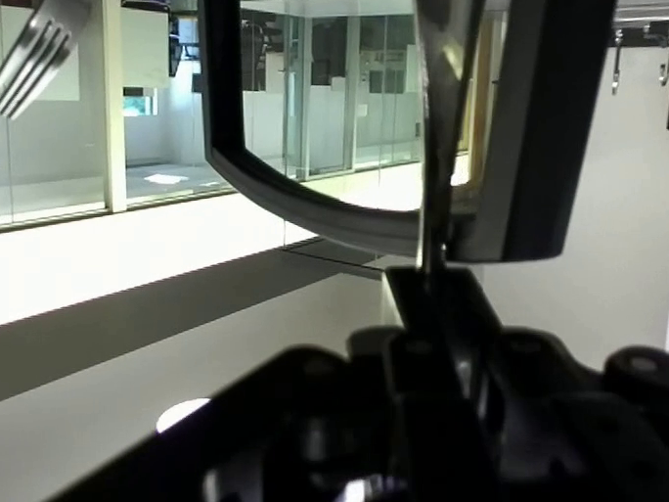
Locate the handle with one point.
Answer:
(299, 218)

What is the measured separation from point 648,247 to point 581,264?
287 millimetres

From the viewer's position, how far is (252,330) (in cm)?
334.6

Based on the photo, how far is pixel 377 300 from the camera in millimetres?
4203

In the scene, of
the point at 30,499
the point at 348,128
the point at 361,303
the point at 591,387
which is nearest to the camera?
the point at 591,387

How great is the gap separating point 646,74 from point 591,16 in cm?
320.3

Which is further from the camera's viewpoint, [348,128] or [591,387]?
[348,128]

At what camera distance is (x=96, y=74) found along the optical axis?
4626 millimetres

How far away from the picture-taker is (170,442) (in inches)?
3.92

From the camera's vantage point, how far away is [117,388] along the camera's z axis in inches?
106.53

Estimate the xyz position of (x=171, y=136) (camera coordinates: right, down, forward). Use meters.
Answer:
(-1.242, -0.873, 5.400)

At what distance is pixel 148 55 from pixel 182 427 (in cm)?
543.7

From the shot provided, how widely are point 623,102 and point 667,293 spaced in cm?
81.9

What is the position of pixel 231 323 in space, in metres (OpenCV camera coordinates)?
(-0.467, 0.326, 3.223)

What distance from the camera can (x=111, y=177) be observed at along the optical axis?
4.69 meters

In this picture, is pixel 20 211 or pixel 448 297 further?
pixel 20 211

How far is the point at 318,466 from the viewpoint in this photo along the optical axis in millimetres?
122

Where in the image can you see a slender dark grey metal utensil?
(448,29)

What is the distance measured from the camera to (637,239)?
3122 millimetres
